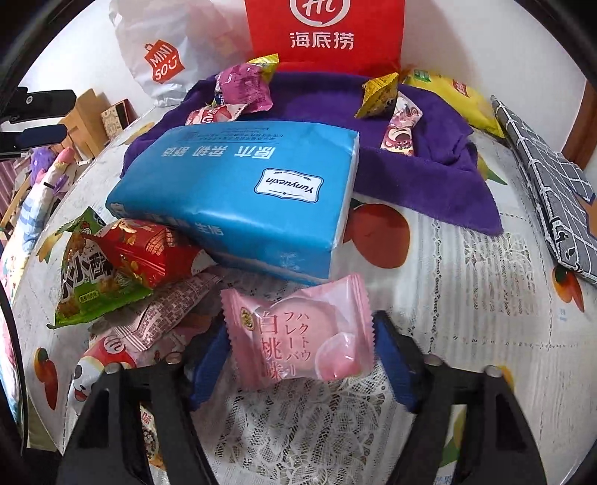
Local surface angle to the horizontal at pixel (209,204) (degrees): 12
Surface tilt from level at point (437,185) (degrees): 72
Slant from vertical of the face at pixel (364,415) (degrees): 90
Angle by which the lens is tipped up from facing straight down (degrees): 34
